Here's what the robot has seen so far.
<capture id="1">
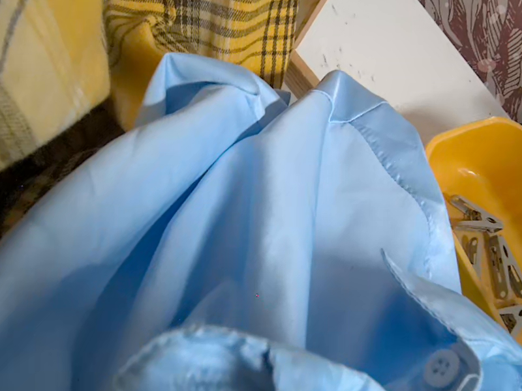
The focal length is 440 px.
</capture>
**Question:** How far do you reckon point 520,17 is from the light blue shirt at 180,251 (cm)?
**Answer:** 56.2

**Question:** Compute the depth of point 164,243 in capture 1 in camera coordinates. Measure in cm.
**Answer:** 15.0

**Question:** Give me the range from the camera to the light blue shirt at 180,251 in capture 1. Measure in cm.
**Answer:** 14.9

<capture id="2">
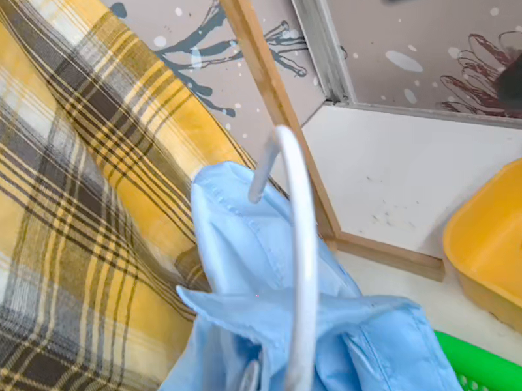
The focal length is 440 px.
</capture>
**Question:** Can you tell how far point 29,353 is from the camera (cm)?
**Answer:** 24.1

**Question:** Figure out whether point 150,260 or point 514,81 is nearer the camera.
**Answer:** point 514,81

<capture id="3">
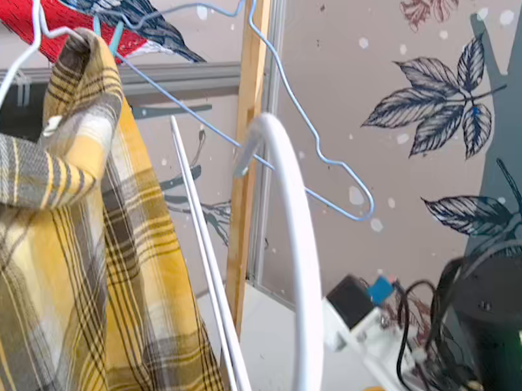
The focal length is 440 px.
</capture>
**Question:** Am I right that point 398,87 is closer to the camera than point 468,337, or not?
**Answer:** No

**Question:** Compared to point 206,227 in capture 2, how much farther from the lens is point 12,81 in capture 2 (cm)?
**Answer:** 6.2

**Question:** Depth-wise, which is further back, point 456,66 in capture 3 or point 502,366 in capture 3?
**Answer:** point 456,66 in capture 3

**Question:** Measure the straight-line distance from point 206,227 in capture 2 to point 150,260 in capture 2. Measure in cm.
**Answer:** 16.9

